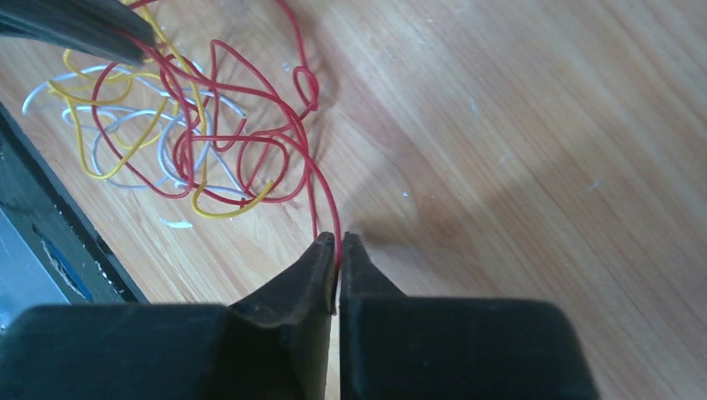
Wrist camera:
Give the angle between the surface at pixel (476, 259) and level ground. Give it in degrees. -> 0
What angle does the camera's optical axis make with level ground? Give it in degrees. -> 53
